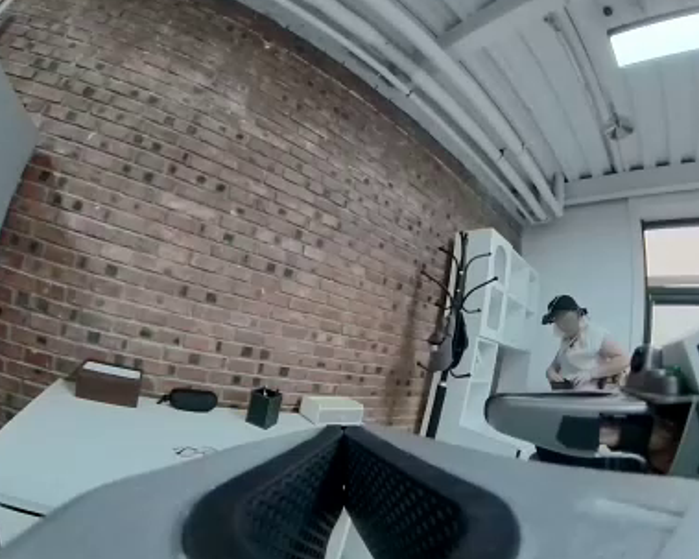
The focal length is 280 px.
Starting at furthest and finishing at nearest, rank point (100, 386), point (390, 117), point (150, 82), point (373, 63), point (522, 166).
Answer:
point (522, 166)
point (390, 117)
point (373, 63)
point (150, 82)
point (100, 386)

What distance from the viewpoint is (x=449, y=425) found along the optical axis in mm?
1429

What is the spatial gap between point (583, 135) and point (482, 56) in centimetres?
117.5

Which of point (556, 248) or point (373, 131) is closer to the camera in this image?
point (373, 131)

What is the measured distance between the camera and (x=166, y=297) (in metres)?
0.873

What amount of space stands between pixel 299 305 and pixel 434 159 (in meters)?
1.400

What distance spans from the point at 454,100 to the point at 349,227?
42.18 inches

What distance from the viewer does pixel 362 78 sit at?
146.6 cm

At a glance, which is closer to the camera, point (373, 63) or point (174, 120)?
point (174, 120)

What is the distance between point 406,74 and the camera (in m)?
1.443

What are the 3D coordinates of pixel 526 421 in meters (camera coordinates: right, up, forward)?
(0.111, -0.088, 0.146)

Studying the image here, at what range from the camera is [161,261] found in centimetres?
86.5

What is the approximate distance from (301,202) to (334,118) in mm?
517

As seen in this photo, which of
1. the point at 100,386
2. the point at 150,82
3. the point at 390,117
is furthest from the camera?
the point at 390,117

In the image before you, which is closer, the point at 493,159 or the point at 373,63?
the point at 373,63

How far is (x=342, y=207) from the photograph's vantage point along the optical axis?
1.344 meters

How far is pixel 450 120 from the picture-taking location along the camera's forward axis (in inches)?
66.99

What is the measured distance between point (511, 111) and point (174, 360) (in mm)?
2645

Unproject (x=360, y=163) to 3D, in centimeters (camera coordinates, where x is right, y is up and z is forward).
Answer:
(6.0, 61.8, 142.3)

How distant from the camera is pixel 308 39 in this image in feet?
4.098

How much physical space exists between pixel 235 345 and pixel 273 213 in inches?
22.20

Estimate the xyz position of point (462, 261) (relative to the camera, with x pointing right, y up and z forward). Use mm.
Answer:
(586, 99, 1400)

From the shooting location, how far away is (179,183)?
2.965 feet
